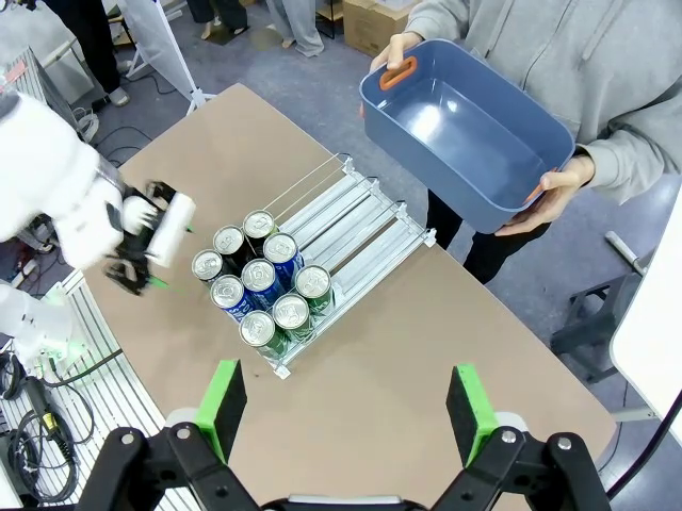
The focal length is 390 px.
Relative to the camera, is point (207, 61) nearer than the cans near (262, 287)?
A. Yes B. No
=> B
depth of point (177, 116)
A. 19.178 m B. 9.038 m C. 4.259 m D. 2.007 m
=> D
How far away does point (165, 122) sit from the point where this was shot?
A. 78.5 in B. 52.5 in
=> A
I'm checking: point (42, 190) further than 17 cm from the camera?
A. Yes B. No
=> A
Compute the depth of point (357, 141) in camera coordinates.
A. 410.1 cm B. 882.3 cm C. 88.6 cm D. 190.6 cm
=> D
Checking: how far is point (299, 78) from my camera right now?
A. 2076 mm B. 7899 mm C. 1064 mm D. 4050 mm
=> A
